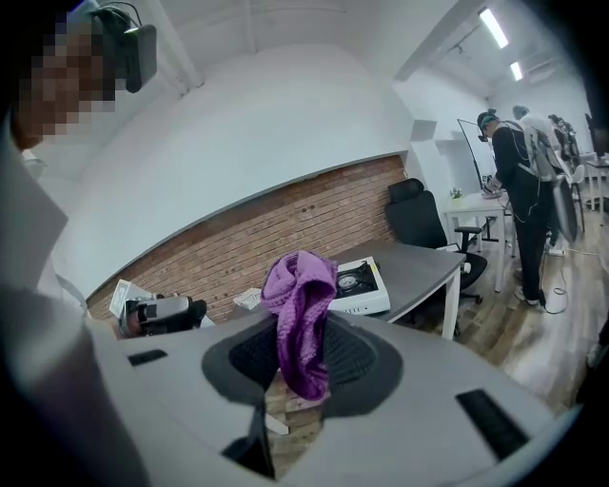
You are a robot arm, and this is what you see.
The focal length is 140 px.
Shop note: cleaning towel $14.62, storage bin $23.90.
Is the cloth @ [301, 313] out past 2in from the camera? Return a boolean.
true
Report the depth value at the spot @ [362, 284]. Round it.
about 19in
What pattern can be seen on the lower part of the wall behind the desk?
Rows of bricks
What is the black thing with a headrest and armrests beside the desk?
It is an office chair.
Of the two, point [214, 331] and the red brick wall @ [286, 227], which one is farther back?
the red brick wall @ [286, 227]
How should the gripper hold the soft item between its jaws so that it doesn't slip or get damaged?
Pinch a gathered fold of it firmly but gently, and avoid snagging or stretching it.
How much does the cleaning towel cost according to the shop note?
$14.62
